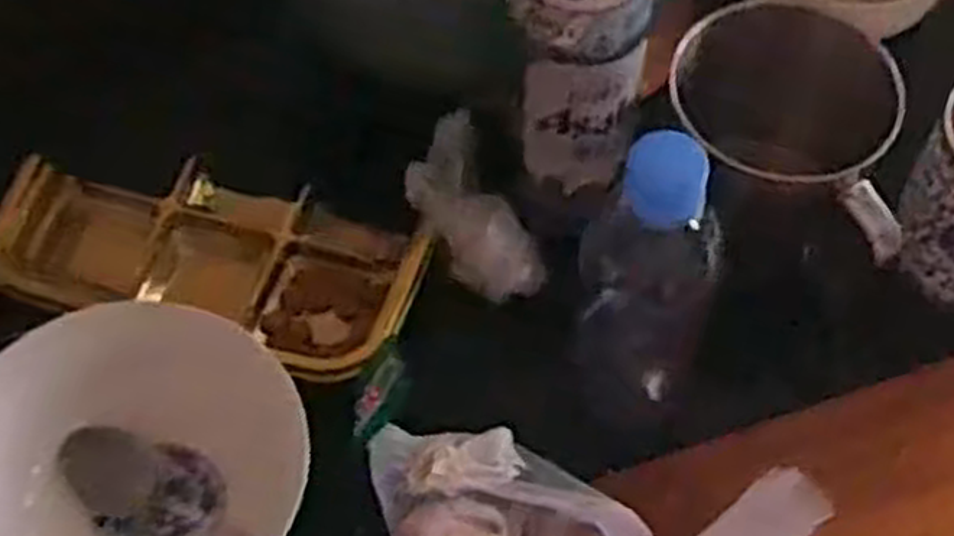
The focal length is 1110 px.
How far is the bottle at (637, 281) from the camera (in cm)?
51.9
